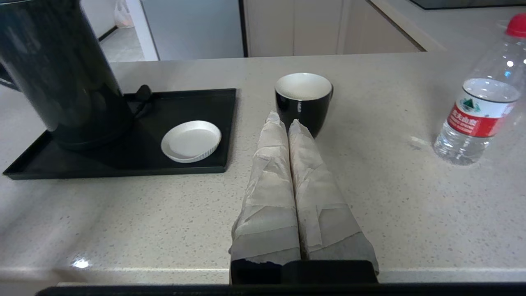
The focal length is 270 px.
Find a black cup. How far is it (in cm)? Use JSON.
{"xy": [304, 89], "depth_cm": 45.3}
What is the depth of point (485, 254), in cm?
30.8
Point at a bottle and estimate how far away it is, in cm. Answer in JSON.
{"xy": [495, 81], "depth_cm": 32.4}
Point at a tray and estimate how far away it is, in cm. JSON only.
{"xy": [132, 156], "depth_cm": 44.2}
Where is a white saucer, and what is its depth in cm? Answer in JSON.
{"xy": [190, 141], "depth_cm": 46.8}
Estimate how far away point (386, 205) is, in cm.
35.8
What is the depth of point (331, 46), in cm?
189.7
